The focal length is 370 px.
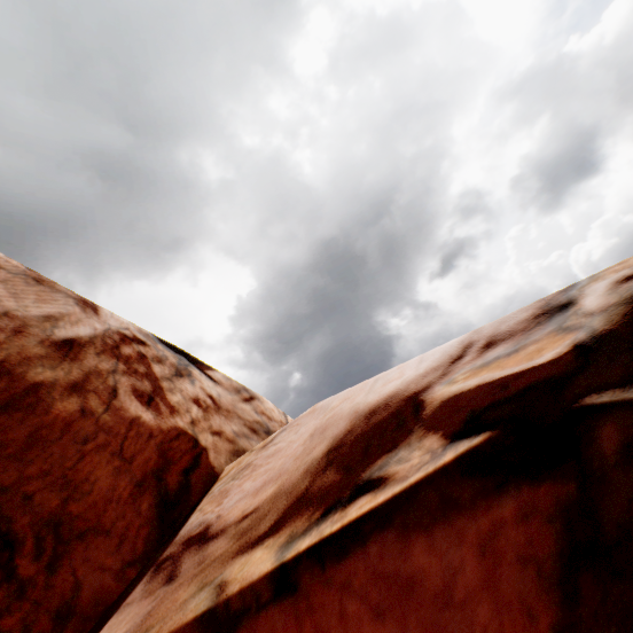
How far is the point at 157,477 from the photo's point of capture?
5870 mm

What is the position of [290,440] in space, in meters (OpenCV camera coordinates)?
(-0.43, 2.03, 5.86)

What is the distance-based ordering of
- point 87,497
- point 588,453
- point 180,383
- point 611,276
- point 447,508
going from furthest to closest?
point 180,383 > point 87,497 > point 611,276 > point 447,508 > point 588,453

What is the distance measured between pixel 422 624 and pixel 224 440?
18.3 feet

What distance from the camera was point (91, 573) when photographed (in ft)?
15.2

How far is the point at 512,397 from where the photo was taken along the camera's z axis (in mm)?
2809

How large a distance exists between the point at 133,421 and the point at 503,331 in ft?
19.0

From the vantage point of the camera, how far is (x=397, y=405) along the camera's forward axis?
4.12 meters

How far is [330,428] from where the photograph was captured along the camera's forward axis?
198 inches

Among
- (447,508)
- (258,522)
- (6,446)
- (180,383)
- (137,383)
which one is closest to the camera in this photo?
(447,508)

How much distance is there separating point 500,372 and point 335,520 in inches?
74.9

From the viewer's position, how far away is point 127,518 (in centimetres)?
526

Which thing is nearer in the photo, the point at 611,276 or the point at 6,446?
the point at 611,276

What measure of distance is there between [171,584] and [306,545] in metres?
2.50

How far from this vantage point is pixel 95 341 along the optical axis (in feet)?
21.4

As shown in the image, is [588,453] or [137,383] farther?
[137,383]

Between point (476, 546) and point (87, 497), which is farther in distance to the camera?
point (87, 497)

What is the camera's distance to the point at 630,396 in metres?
2.13

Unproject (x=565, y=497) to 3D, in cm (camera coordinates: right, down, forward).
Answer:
(150, 109, 221)

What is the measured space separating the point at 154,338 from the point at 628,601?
8137 millimetres

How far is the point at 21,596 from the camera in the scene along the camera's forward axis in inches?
161

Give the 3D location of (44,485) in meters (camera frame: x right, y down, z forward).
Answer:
(-3.67, 2.29, 4.76)

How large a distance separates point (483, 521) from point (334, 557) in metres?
1.12
